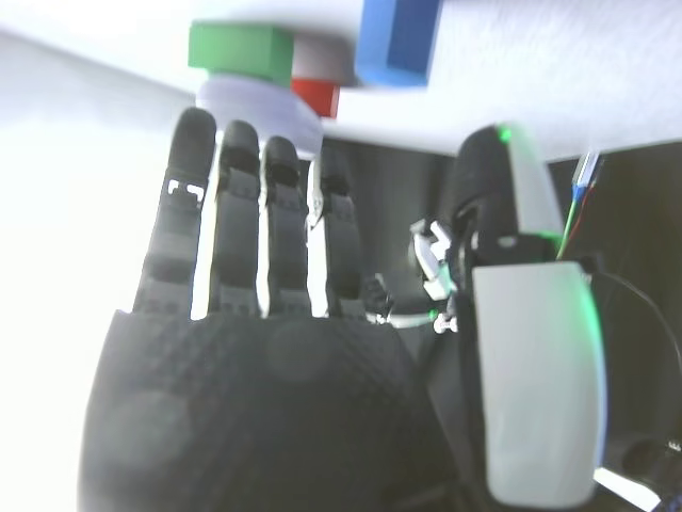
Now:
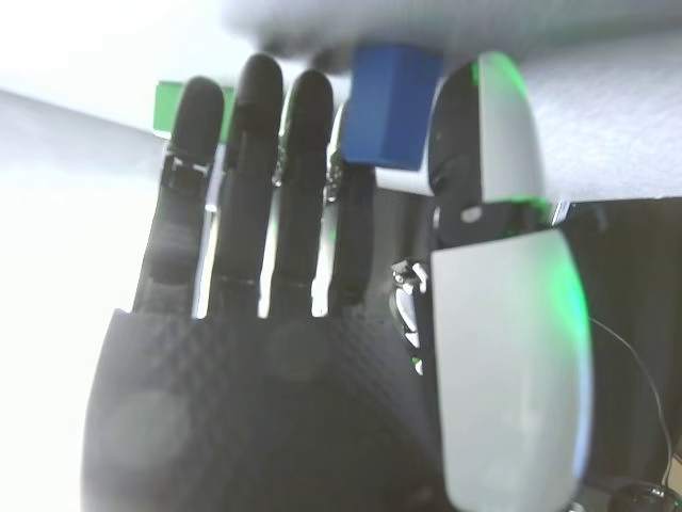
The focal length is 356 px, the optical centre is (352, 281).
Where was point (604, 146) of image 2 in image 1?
[619, 70]
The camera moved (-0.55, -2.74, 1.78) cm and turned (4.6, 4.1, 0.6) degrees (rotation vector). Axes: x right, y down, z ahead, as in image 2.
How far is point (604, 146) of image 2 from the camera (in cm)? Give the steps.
Match in image 1: (619, 70)
Lens distortion: too large to triangulate
Estimated depth: about 18.5 cm
